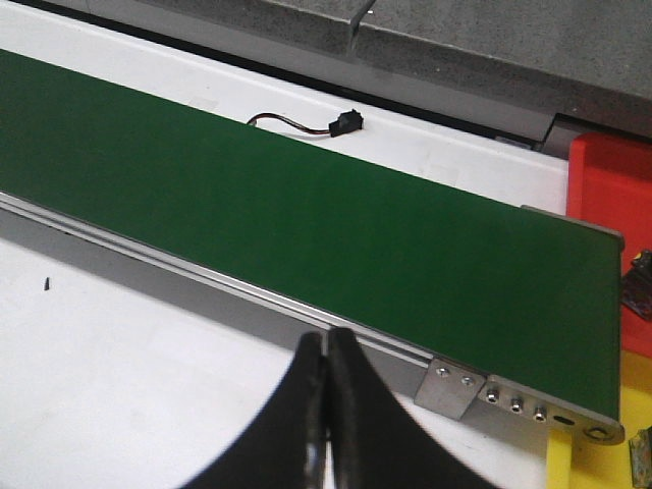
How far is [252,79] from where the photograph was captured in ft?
1.977

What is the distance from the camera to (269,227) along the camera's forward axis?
36.6 centimetres

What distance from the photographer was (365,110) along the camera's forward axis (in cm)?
57.8

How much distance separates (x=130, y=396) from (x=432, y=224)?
0.815 feet

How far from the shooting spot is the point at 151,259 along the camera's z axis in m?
0.357

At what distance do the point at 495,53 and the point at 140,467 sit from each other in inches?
18.29

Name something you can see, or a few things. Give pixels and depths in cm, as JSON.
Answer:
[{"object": "black connector", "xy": [347, 122], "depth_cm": 55.0}, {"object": "yellow tray", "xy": [581, 464], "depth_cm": 33.9}, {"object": "red tray", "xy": [611, 182], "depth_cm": 52.1}]

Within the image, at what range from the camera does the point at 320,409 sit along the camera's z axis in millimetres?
84

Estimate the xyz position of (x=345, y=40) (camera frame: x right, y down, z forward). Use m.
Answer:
(0.025, -0.204, 0.535)

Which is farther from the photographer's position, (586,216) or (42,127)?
(586,216)

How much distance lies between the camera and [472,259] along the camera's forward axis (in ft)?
1.180

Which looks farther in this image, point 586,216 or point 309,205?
point 586,216

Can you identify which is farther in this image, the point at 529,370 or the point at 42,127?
the point at 42,127

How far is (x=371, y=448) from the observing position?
69 millimetres

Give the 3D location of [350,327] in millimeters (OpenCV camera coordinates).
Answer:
(18, 61, 321)

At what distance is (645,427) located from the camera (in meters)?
0.357

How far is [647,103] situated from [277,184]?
34.8cm

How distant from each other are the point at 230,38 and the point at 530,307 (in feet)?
1.501
